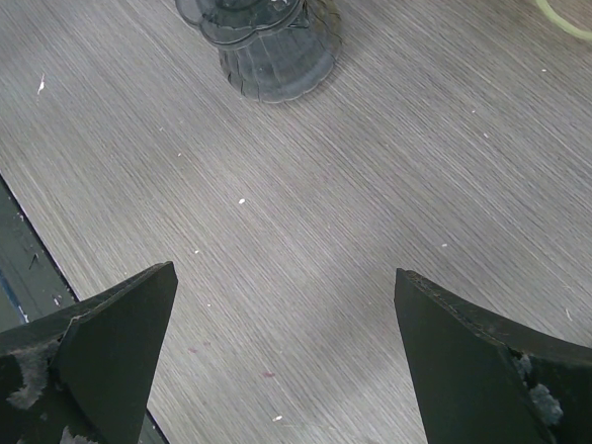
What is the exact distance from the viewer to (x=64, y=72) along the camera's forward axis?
16.77 inches

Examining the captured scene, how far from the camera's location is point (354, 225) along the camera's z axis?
12.82 inches

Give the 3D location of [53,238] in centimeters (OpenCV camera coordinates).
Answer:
(-25.1, 1.7, 40.2)

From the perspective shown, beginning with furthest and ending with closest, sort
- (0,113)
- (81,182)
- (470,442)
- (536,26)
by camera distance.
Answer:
(0,113), (81,182), (536,26), (470,442)

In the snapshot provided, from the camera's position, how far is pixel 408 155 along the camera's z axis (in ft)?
1.06

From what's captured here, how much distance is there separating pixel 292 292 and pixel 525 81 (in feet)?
0.81

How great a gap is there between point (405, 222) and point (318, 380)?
145 millimetres

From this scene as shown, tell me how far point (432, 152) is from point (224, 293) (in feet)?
0.69

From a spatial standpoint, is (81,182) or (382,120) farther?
(81,182)

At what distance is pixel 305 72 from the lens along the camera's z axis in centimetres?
32.1

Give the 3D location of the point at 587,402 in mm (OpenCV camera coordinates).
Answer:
(41, 25, 55)

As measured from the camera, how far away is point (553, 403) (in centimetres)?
6.2

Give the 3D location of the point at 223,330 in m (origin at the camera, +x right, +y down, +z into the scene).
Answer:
(-0.064, 0.095, 0.343)

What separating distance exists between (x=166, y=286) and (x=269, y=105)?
25.3cm

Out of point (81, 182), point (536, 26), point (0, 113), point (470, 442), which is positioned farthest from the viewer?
point (0, 113)

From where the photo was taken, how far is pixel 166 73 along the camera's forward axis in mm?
391

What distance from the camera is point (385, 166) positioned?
1.068 ft

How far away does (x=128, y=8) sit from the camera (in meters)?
0.41

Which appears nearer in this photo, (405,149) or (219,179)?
(405,149)

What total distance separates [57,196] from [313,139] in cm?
27.5

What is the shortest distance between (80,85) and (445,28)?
1.195ft

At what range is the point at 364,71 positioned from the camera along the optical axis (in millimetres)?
340

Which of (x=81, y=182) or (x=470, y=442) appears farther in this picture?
(x=81, y=182)
